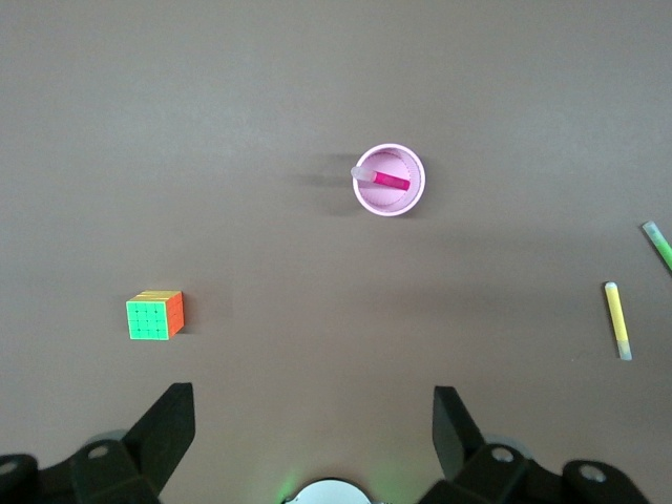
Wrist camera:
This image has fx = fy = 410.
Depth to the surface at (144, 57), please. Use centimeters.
58.1 cm.
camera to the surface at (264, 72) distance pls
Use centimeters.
58.0 cm.
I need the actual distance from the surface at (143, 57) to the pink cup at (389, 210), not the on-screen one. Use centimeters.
41.7 cm.
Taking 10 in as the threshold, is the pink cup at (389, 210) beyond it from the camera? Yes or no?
Yes.
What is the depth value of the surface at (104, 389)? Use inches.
27.1 in.
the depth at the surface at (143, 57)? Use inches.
22.9 in.
